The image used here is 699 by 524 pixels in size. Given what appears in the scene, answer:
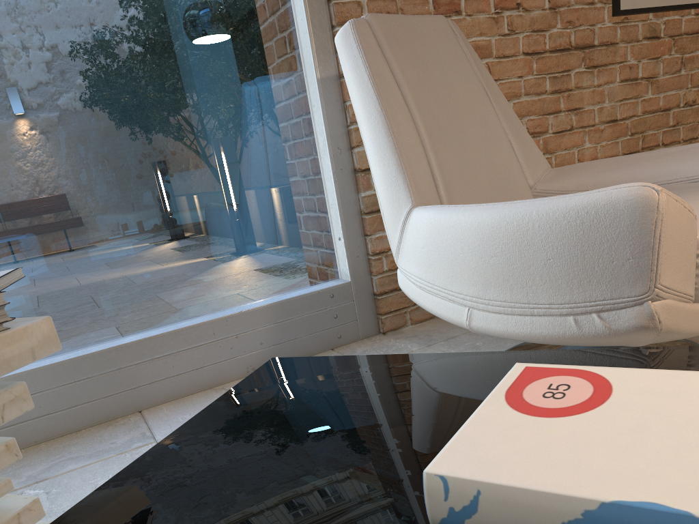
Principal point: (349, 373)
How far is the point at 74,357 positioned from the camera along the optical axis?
1.78 metres

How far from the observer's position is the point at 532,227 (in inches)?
42.2

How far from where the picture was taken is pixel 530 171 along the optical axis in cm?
180

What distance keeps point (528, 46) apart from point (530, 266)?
1564 mm

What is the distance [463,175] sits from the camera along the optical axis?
1.64 meters

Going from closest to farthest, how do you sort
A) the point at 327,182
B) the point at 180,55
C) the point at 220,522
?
the point at 220,522
the point at 180,55
the point at 327,182

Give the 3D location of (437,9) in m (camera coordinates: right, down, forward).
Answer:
(0.30, -1.24, 2.03)

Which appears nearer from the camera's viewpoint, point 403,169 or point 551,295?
point 551,295

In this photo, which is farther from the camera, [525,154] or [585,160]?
[585,160]

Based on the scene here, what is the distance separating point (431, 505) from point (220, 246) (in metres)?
1.64

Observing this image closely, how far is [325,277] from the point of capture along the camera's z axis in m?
2.17

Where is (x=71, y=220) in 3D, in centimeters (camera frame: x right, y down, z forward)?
(-82, -45, 175)

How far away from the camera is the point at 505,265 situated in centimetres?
115

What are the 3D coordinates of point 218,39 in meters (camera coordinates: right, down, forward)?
(-0.40, -1.02, 1.82)

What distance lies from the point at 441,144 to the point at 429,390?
40.6 inches

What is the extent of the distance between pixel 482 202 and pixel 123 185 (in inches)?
42.0

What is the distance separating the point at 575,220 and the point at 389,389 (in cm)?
47

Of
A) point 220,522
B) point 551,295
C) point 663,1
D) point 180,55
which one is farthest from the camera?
point 663,1

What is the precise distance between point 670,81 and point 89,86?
2.38 m

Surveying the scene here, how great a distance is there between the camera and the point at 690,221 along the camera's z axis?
101 cm

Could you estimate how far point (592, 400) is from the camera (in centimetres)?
57

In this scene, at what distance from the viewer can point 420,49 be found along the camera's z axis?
1.65m

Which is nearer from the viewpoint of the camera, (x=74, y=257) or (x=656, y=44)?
(x=74, y=257)
